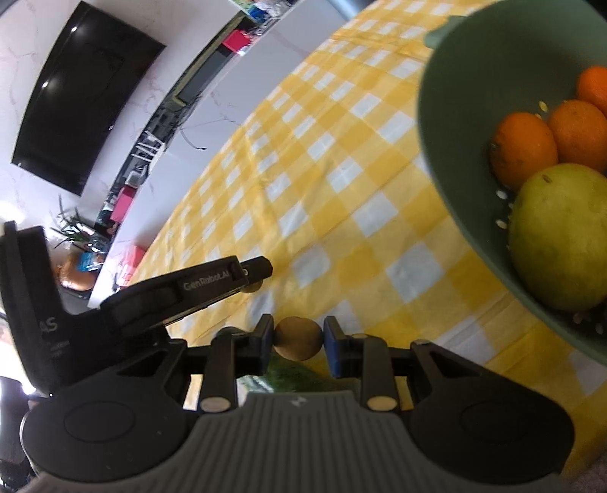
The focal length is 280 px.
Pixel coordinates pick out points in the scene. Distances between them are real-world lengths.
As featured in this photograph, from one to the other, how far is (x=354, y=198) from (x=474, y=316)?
0.128 metres

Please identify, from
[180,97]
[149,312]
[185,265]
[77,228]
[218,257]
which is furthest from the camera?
[77,228]

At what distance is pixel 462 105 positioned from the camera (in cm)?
11.1

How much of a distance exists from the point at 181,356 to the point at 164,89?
6.163 feet

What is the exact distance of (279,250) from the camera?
25.7cm

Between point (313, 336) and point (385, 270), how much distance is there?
0.074 metres

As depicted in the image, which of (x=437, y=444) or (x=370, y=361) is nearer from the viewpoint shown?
(x=437, y=444)

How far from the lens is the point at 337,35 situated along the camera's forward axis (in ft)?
1.180

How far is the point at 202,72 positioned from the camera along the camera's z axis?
1.431 m

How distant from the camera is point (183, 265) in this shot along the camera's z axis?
1.290 ft

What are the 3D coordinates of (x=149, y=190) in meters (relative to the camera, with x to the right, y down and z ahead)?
(-0.952, -0.412, 1.602)

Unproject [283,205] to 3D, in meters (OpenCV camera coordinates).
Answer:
(-0.016, -0.049, 0.278)

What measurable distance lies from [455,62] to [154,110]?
74.61 inches

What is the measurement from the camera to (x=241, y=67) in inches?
49.98

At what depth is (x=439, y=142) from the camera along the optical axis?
98 millimetres

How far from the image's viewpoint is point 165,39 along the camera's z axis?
1172 mm

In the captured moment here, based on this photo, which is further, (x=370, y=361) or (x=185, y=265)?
(x=185, y=265)

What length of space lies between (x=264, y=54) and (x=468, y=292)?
1587 millimetres

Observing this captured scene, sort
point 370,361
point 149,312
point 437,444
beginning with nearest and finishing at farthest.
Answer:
point 437,444 < point 370,361 < point 149,312

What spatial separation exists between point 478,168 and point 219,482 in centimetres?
15.7

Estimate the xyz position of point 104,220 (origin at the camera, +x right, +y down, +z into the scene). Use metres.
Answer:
(-1.578, -0.283, 1.910)

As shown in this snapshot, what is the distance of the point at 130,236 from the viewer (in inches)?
70.85
